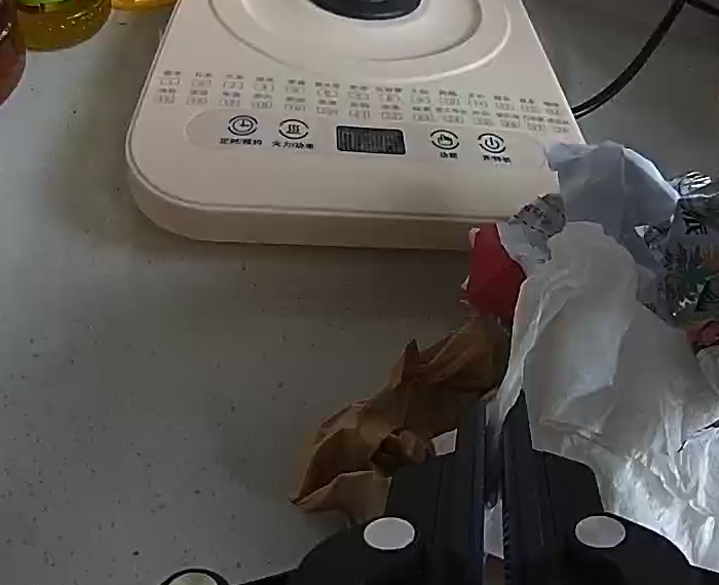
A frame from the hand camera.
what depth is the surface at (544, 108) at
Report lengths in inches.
10in

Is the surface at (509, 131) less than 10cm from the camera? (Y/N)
N

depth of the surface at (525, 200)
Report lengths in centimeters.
21cm

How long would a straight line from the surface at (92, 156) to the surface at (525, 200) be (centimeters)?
17cm

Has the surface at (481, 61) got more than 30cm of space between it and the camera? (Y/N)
N

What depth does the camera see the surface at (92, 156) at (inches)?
9in

